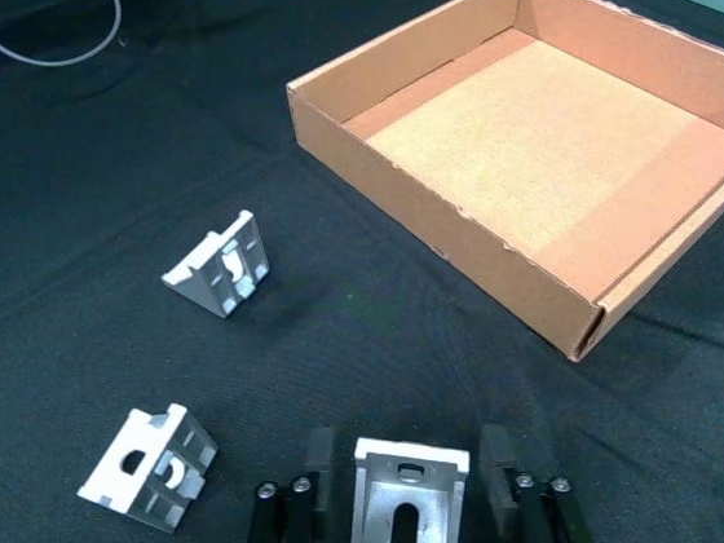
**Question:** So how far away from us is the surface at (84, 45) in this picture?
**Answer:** Roughly 0.383 m.

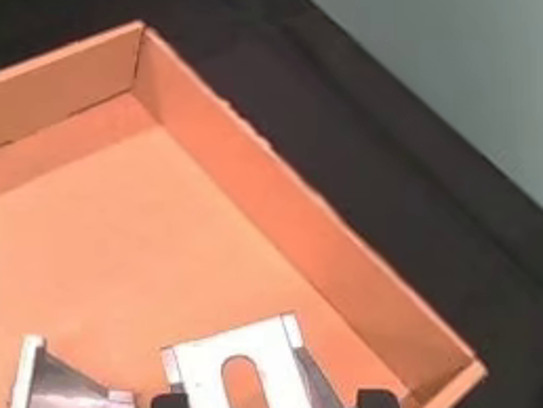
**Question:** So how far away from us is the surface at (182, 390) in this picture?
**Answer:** Roughly 0.165 m.

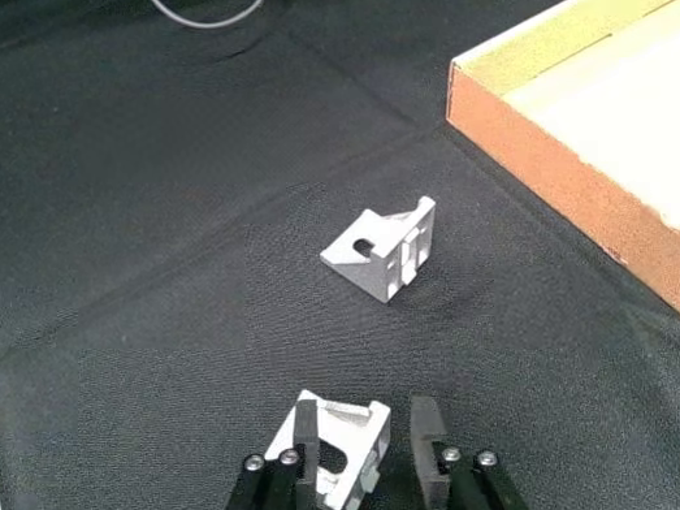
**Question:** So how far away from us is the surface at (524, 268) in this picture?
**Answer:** Roughly 0.238 m.

